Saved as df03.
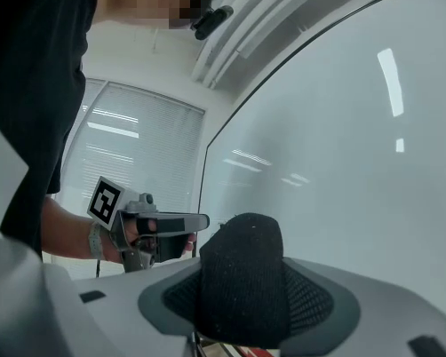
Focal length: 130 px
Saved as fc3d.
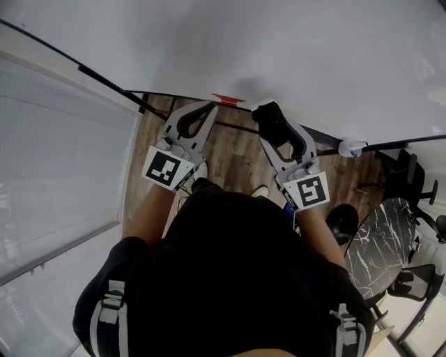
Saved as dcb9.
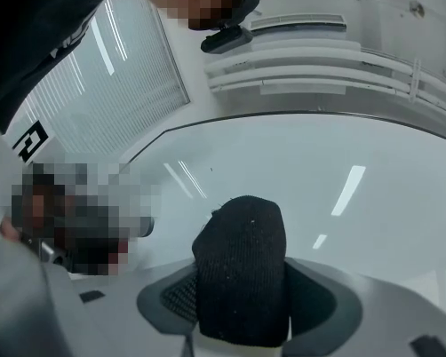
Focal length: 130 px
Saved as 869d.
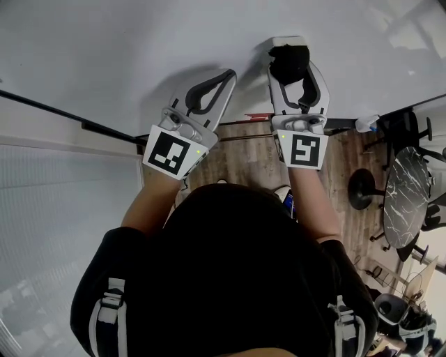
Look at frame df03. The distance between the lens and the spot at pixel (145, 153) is 110 centimetres.
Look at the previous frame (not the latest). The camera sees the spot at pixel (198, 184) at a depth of 23 centimetres.
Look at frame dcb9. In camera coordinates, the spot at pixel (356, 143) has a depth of 17 centimetres.
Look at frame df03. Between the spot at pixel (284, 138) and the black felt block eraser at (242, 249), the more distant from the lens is the spot at pixel (284, 138).
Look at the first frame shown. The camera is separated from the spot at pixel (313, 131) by 22 centimetres.
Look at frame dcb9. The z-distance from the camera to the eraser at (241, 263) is 7 centimetres.
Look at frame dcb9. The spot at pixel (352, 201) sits 11 centimetres from the camera.
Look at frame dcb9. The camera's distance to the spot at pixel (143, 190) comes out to 29 centimetres.
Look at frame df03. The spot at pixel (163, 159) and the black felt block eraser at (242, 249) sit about 121 centimetres from each other.
